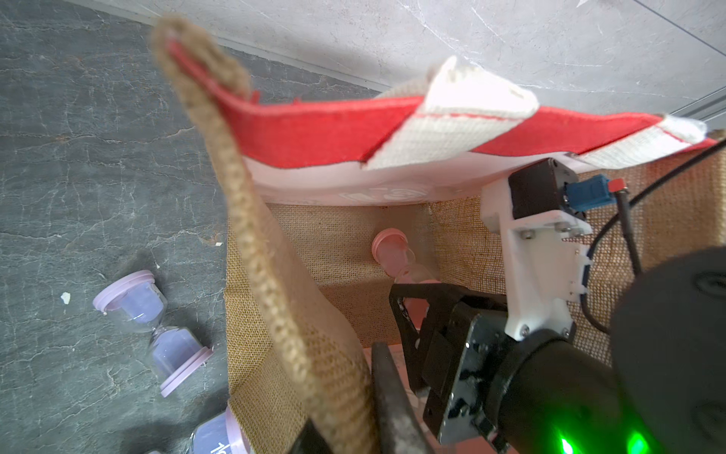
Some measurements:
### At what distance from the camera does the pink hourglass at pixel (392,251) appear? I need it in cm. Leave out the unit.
29.7

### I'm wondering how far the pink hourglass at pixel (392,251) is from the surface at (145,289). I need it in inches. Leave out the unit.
9.6

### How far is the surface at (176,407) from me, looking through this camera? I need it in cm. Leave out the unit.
23.6

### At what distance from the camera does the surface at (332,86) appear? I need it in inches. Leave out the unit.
16.0

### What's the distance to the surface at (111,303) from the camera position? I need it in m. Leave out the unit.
0.227

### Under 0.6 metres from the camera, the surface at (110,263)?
yes

